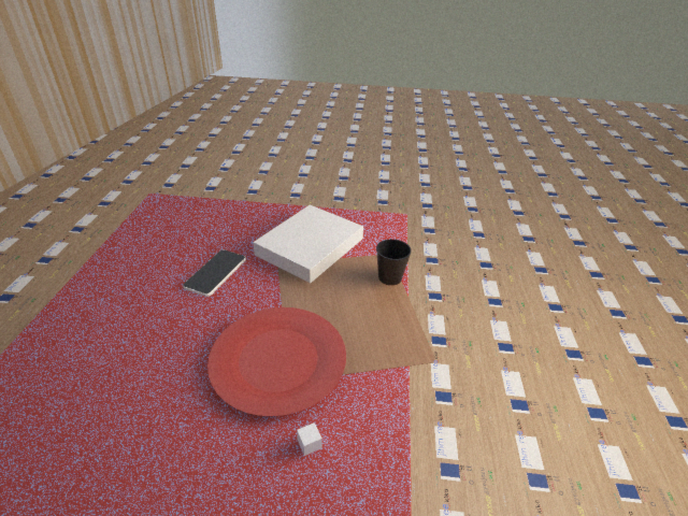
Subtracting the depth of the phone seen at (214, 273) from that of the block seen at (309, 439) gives -33.7 cm.
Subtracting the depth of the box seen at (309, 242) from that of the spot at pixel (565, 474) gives 45.6 cm.
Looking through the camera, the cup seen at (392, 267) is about 96.6 cm away.
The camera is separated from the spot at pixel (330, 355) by 83.1 cm.
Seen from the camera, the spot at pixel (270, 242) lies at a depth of 106.1 cm.
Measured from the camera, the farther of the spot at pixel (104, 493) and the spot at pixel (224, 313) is the spot at pixel (224, 313).
